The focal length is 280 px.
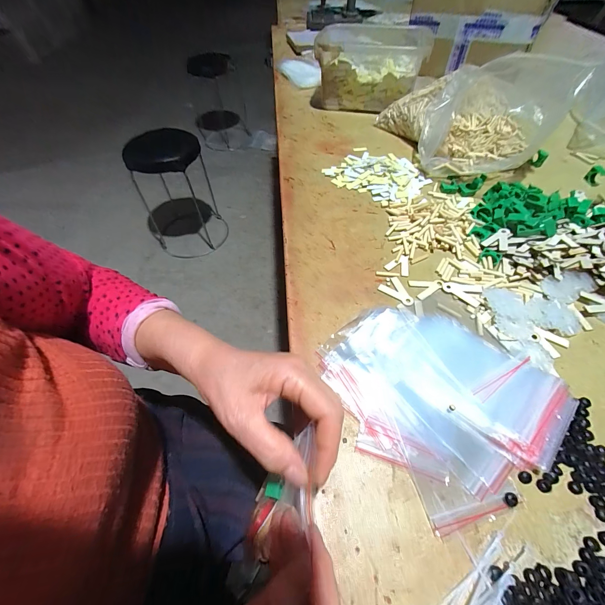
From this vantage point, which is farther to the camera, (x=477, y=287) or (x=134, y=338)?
(x=477, y=287)

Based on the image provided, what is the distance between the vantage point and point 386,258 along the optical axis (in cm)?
39.3

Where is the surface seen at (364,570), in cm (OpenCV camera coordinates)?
(4.6, 19.7, 20.7)

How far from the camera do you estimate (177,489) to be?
1.028 ft

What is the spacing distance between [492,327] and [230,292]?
1112mm

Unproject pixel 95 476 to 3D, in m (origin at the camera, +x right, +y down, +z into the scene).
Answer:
(-0.145, 0.122, 0.199)

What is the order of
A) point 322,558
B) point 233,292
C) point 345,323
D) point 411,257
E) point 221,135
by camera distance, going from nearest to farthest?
point 322,558 → point 345,323 → point 411,257 → point 233,292 → point 221,135

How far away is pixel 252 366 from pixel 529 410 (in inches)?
9.92

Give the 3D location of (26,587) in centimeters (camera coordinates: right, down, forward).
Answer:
(-15.6, 16.1, 16.0)

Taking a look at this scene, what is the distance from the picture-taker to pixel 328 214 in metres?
0.449

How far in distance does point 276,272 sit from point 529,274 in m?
1.032

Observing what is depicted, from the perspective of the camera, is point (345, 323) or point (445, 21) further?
point (445, 21)

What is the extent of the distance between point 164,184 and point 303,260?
142.5 cm

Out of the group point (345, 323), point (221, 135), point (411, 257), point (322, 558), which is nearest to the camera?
point (322, 558)

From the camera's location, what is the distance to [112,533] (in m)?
0.213

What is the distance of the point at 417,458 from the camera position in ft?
0.817

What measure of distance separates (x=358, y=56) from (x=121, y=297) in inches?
25.90

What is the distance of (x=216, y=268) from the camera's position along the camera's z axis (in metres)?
1.296

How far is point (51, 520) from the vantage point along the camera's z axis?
0.173 m

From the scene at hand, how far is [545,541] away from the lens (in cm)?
21.8

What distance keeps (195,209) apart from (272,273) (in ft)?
1.876

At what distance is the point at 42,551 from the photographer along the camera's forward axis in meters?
0.167

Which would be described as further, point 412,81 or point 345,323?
point 412,81
